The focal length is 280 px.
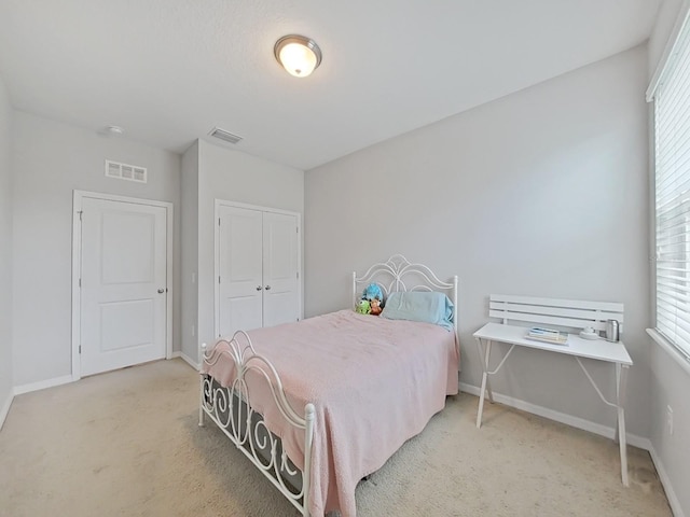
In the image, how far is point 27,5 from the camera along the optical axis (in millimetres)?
1606

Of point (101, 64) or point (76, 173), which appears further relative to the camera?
point (76, 173)

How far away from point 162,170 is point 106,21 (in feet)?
6.99

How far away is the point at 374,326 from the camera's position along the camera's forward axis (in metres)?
2.60

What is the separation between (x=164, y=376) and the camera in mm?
3102

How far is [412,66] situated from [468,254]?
5.54 feet

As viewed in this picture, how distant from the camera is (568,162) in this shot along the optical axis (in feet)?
7.22

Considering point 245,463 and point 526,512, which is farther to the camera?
point 245,463

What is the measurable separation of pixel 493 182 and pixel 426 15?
146cm

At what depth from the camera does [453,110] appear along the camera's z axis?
2.74m

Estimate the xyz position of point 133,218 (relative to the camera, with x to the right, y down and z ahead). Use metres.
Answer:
(-2.55, -0.49, 3.38)

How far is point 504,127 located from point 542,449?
255cm

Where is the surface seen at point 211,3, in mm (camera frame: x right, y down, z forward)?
(-760, -1456, 1604)

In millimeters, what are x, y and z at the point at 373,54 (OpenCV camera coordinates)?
(203, -1453, 1997)

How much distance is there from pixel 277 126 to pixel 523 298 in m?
2.94

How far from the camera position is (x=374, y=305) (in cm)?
324

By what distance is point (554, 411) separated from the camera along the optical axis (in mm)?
2252

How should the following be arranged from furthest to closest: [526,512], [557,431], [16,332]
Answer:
[16,332]
[557,431]
[526,512]

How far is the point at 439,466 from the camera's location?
5.77 feet

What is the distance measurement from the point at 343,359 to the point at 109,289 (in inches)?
121

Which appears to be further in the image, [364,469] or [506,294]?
[506,294]

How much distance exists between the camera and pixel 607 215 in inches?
80.8

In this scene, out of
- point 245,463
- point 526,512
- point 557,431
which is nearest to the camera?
point 526,512
